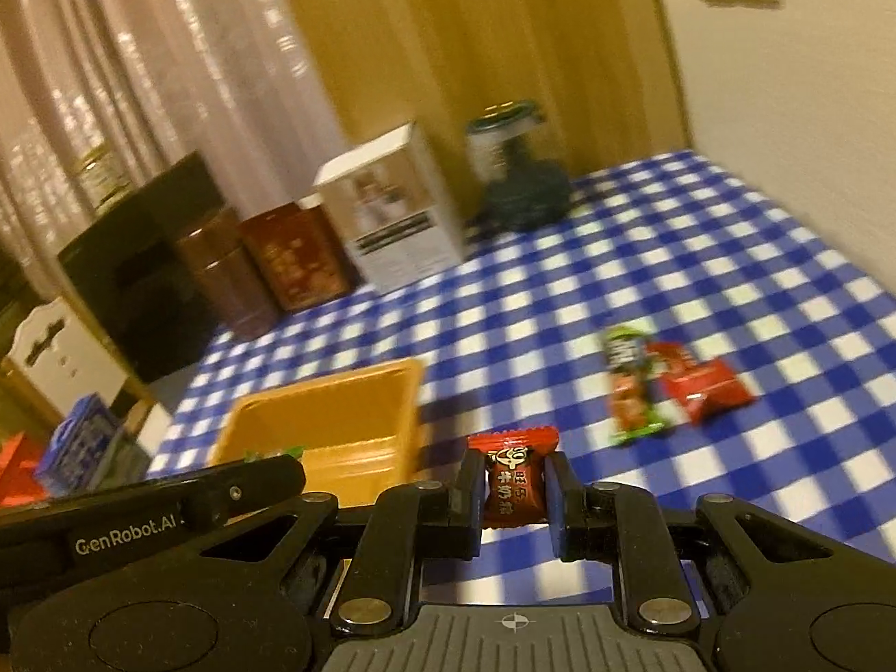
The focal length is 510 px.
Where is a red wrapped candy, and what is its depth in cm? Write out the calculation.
Pixel: (510, 473)
Endpoints: (511, 429), (523, 525)
Apparent size = sqrt((523 - 511)^2 + (525 - 429)^2) = 97 px
Physical size ≈ 2.7 cm
Distance from the camera = focal length * physical size / apparent size = 510 * 2.7 / 97 = 14.2 cm
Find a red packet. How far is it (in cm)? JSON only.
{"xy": [708, 388], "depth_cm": 34.7}
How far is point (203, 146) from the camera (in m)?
1.39
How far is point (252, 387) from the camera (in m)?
0.61
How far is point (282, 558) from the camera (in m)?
0.07
